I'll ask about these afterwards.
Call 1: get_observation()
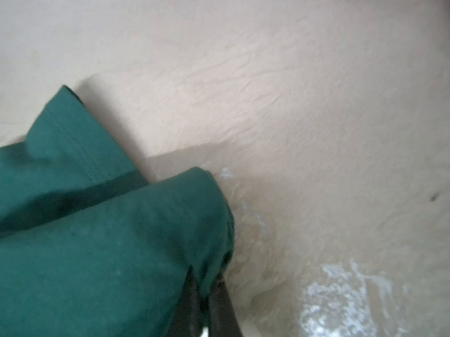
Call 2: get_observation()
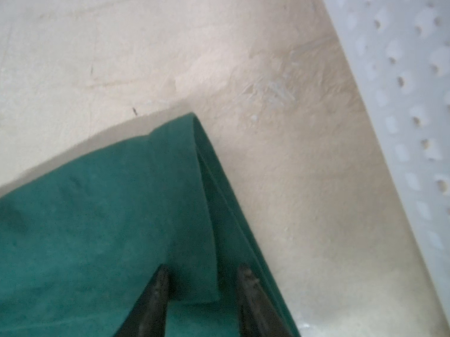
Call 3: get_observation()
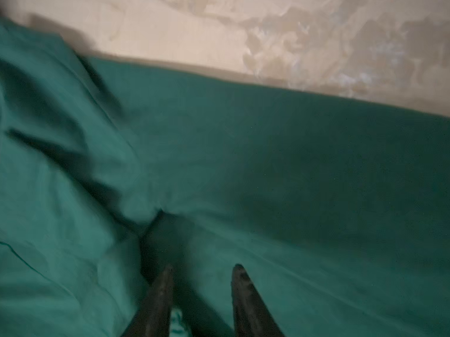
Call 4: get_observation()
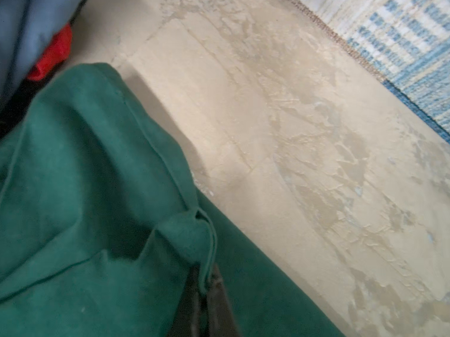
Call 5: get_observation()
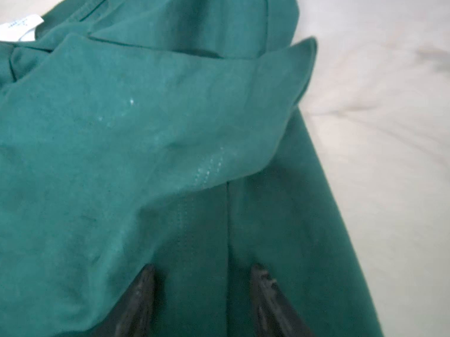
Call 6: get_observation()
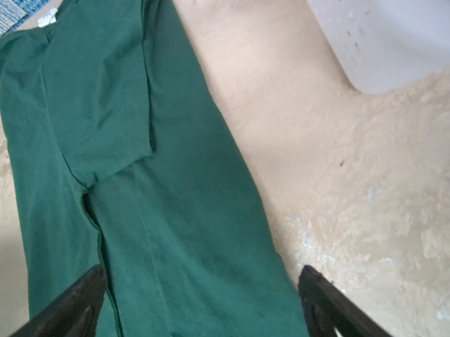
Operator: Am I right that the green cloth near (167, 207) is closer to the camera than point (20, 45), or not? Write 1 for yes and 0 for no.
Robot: 1
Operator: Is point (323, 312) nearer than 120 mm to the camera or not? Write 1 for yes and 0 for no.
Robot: 1
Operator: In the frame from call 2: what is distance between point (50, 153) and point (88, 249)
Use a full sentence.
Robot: Measured in 3D, the distance from point (50, 153) to point (88, 249) is 57 mm.
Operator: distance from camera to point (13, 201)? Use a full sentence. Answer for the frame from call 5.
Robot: Relative to the camera, point (13, 201) sits at a depth of 100 mm.
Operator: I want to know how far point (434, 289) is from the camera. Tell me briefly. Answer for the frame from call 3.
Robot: The image puts point (434, 289) at a depth of 126 mm.
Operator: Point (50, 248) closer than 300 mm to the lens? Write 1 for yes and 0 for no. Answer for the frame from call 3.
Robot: 1
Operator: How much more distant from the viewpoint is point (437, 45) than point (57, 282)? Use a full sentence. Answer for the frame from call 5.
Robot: The difference in camera distance, point (437, 45) minus point (57, 282), is 31 mm.
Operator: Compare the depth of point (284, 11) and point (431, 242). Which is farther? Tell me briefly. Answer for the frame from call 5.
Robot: For point (284, 11) versus point (431, 242), the deeper object is point (284, 11).
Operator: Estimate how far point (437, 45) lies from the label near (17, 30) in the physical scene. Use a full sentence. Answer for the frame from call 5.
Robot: The 3D distance between the label near (17, 30) and point (437, 45) comes to 277 mm.
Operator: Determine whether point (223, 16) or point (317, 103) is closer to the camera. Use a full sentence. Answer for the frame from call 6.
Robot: The nearer to the camera, of point (223, 16) and point (317, 103), is point (317, 103).
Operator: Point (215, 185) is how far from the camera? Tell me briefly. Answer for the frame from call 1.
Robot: Point (215, 185) is at a depth of 104 mm.
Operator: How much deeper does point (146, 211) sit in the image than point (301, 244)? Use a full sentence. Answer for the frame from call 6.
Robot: The difference in camera distance, point (146, 211) minus point (301, 244), is 28 mm.
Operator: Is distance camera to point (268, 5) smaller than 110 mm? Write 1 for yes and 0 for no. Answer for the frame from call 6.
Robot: 0
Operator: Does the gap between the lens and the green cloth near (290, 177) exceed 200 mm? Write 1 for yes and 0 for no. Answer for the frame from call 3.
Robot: 0
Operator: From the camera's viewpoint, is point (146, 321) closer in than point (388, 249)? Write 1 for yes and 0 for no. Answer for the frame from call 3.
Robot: 1
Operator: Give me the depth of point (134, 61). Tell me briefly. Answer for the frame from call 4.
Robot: Measured from the camera, point (134, 61) is 158 mm away.
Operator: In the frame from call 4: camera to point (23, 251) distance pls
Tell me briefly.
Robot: In camera coordinates, point (23, 251) has a depth of 83 mm.
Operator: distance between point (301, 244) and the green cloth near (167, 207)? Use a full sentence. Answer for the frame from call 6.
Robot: The vector from point (301, 244) to the green cloth near (167, 207) has a length of 116 mm.
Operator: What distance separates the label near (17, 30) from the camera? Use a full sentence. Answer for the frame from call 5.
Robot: The image puts the label near (17, 30) at a depth of 137 mm.
